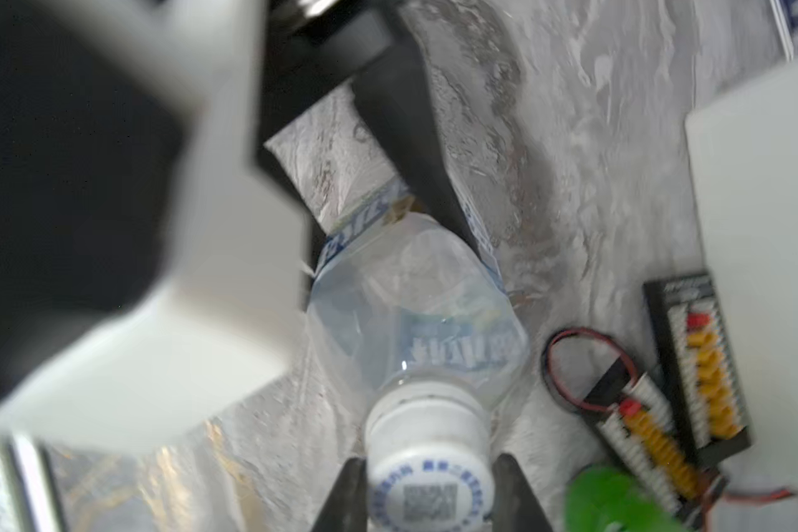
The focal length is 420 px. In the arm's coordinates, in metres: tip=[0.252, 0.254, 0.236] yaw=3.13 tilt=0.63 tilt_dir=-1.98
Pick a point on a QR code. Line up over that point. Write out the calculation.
QR code: pixel (428, 498)
Spot straight below the gripper: (435, 481)
Error right in the picture ≈ -0.004 m
Error up in the picture ≈ 0.000 m
Picture right, in the arm's axes = (cos(yaw), sin(yaw)) = (cos(3.13), sin(3.13)) = (-1.000, 0.012)
Picture up, in the arm's axes = (-sin(yaw), cos(yaw)) = (-0.012, -1.000)
Move = error right × picture right + error up × picture up = -0.004 × (-1.000, 0.012) + 0.000 × (-0.012, -1.000) = (0.004, 0.000) m
New position = tip + move = (0.252, 0.254) + (0.004, 0.000) = (0.256, 0.254) m
Length of the move = √(0.004² + 0.000²) = 0.004 m
Lined up already (within 0.02 m)? 0.004 < 0.02, so yes
